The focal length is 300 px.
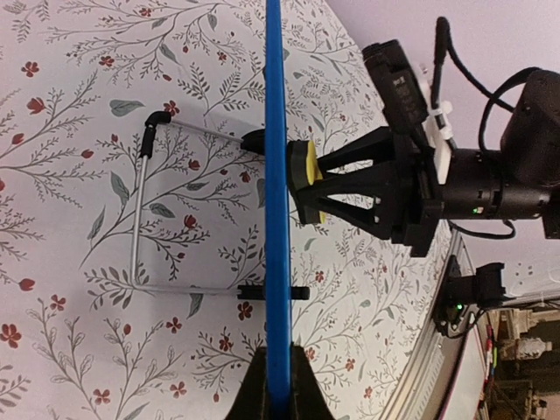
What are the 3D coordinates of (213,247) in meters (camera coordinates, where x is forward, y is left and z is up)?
(0.255, 0.056, -0.036)

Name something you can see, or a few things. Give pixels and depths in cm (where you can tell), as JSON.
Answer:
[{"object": "wire stand", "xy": [140, 210]}, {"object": "eraser", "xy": [306, 179], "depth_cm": 21.3}]

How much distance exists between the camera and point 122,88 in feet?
0.76

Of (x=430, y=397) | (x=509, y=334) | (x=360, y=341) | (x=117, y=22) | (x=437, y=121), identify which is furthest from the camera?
(x=509, y=334)

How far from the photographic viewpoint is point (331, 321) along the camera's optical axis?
0.32 m

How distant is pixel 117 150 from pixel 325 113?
29.4 cm

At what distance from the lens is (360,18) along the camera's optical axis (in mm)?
582

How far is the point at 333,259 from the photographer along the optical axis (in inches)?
13.71

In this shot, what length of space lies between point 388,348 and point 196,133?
379 mm

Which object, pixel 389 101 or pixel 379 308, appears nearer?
pixel 389 101

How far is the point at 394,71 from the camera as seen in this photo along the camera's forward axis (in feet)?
0.46

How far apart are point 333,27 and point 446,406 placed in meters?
0.82

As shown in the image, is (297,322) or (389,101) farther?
(297,322)

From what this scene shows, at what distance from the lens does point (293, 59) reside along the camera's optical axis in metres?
0.40

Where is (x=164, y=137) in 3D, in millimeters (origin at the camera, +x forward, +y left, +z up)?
(249, 101, 61)

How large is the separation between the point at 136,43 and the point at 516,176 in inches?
13.82

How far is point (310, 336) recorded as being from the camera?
29.6 centimetres

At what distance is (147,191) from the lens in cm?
22.8
